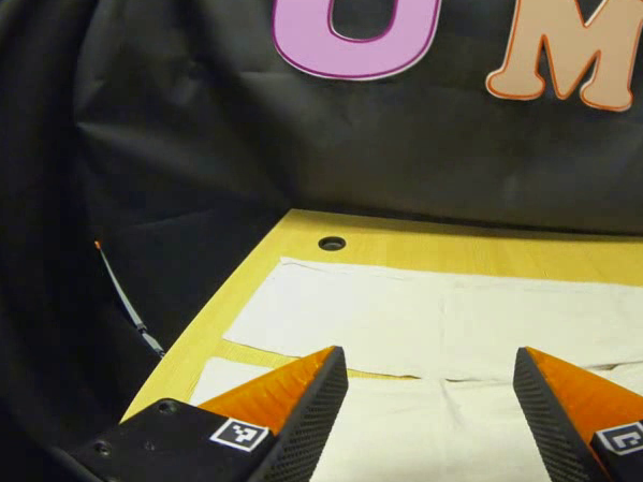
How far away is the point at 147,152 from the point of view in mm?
610

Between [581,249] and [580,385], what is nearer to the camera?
[580,385]

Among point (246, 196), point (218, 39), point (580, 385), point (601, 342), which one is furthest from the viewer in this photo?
point (246, 196)

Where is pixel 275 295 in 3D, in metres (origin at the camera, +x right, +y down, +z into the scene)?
(-0.069, 0.088, 0.487)

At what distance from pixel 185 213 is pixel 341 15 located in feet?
1.690

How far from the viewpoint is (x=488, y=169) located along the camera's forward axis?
20.50 inches

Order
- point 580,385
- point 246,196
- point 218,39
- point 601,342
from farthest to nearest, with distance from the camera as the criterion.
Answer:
point 246,196, point 218,39, point 601,342, point 580,385

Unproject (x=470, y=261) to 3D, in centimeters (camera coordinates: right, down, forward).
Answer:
(24.4, 4.2, 53.0)

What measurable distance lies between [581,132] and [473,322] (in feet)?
1.346

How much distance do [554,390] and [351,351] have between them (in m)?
0.307

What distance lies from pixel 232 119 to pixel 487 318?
55.7cm

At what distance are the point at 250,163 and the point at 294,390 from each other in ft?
1.918

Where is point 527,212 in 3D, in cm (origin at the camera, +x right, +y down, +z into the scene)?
(37.7, -5.7, 54.9)

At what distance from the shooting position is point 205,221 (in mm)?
703

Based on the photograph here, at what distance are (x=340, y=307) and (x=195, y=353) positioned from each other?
0.208 m

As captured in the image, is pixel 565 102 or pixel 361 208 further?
pixel 361 208

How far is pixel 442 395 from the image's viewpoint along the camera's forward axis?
0.304 meters

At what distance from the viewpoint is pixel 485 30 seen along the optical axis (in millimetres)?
373

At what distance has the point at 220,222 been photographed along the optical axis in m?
0.708

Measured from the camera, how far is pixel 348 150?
0.565 m

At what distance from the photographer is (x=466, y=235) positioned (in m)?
0.604

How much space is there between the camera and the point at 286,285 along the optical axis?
508 mm

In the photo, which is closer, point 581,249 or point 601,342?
point 601,342
